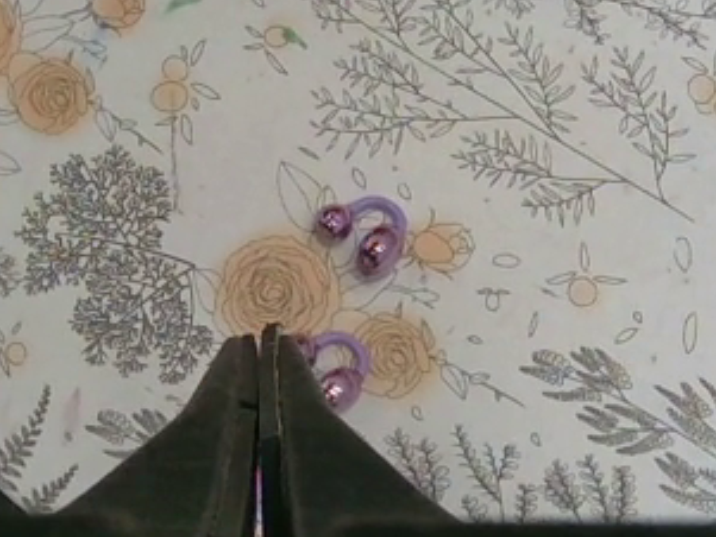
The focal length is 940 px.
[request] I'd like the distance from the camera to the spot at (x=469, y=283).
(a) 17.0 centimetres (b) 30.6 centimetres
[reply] b
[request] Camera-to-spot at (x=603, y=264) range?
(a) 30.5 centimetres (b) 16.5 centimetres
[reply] a
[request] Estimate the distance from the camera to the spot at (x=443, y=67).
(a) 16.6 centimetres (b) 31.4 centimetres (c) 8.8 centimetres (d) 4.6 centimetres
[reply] b
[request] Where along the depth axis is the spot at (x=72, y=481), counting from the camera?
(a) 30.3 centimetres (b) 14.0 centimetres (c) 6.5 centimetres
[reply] a
